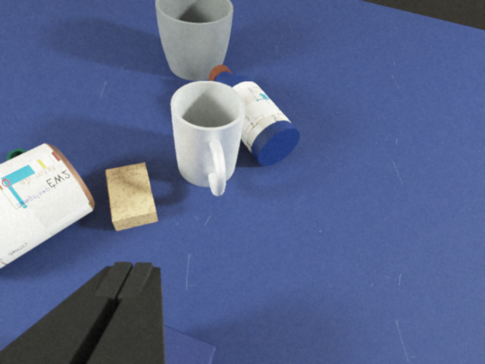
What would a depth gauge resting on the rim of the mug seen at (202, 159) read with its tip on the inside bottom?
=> Approx. 8.2 centimeters.
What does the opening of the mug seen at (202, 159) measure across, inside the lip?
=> Approx. 6.5 centimeters.
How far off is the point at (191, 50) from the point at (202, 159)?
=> Approx. 18.3 centimeters.
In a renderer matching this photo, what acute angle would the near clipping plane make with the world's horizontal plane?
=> Approx. 37 deg.
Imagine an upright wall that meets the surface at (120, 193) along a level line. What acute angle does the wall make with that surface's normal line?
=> Approx. 0 deg.
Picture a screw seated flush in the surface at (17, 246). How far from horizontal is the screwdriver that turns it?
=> Approx. 1 deg.
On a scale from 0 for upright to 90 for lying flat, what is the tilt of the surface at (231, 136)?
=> Approx. 1 deg.
